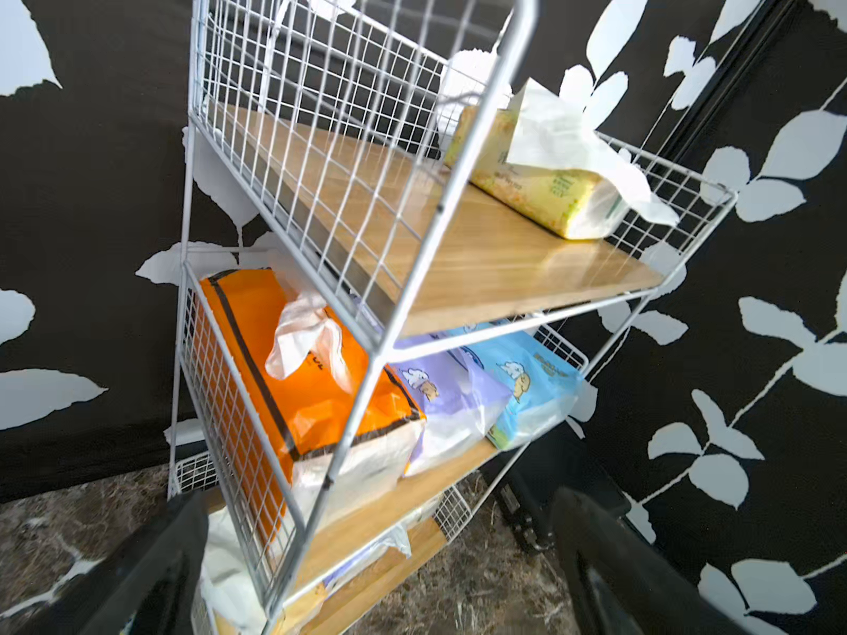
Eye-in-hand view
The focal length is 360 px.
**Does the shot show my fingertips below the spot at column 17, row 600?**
No.

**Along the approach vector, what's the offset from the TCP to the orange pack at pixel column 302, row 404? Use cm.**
Roughly 7.7 centimetres.

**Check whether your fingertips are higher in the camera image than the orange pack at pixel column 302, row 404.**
No.

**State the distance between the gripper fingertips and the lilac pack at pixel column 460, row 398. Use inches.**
6.5 inches, roughly.

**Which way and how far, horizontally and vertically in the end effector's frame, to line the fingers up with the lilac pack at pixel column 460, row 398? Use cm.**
In the end effector's frame, pointing the fingers straight at the lilac pack at pixel column 460, row 398 calls for a shift of 5.2 centimetres to the right and 7.9 centimetres down.

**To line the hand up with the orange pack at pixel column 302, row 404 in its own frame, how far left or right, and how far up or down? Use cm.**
Go 4.2 centimetres to the left and 3.3 centimetres down.

